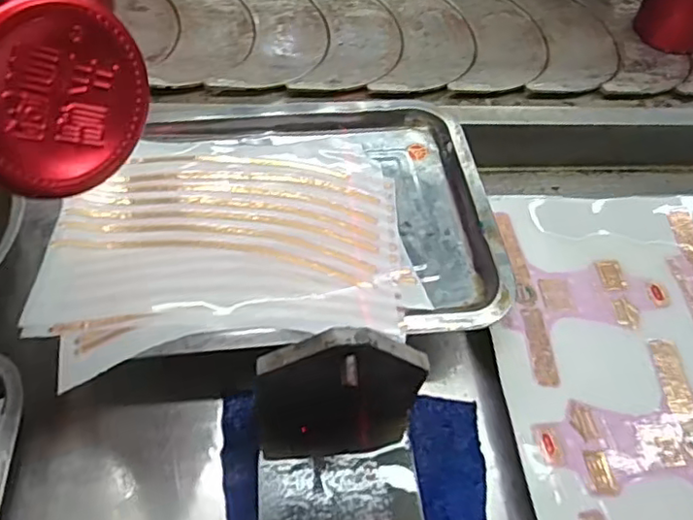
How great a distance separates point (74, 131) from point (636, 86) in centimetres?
55.3

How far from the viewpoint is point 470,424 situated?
17.48 inches

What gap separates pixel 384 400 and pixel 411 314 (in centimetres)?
6.2

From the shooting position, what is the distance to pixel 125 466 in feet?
1.333

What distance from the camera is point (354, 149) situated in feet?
1.593

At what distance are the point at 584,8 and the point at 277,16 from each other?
34.7 cm

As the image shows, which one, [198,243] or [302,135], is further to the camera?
[302,135]

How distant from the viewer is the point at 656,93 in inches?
23.33

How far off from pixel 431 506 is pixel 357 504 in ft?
0.155

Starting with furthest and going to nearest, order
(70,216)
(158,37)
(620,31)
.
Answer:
(620,31)
(158,37)
(70,216)

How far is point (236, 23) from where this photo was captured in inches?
22.81

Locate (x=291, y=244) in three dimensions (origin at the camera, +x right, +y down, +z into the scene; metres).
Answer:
(-0.041, -0.014, 0.437)

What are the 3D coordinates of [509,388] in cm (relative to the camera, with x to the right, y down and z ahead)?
(10.8, 8.3, 44.1)

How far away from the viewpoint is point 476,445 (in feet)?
1.434

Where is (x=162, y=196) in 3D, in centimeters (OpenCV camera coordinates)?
(-13.8, -4.9, 43.8)

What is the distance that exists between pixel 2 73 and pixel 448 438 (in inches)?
13.96

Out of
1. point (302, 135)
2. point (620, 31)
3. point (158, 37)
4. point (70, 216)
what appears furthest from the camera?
point (620, 31)

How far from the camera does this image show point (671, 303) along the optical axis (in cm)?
49.9

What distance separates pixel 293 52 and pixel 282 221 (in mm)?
214

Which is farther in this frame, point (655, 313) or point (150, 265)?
point (655, 313)

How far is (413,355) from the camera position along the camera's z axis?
352mm

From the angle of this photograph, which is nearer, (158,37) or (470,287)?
(470,287)

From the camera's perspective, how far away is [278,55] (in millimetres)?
564
